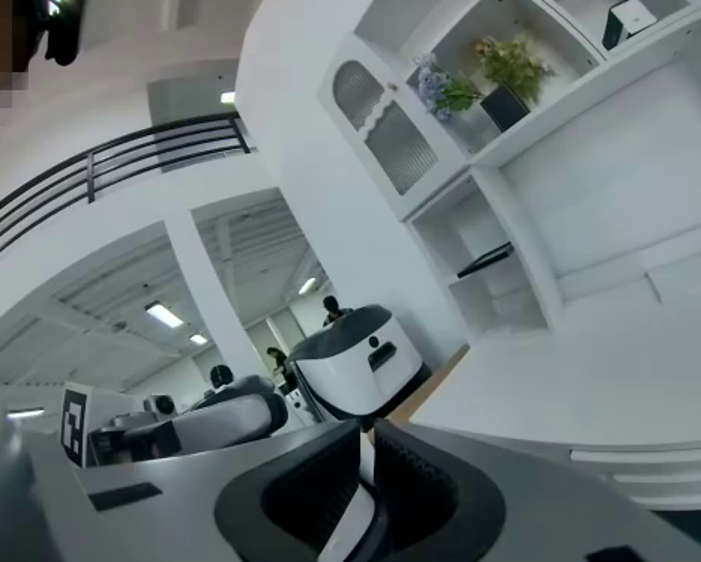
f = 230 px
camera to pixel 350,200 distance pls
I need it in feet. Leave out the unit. 4.5
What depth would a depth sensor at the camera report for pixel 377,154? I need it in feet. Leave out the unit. 2.4
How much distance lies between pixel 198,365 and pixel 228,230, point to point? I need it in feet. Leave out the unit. 13.3
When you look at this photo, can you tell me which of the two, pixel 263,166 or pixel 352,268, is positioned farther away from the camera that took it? pixel 263,166
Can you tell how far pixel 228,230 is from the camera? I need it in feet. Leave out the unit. 7.6
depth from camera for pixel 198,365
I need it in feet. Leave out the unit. 15.2
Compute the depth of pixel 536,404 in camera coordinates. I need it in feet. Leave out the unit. 1.0
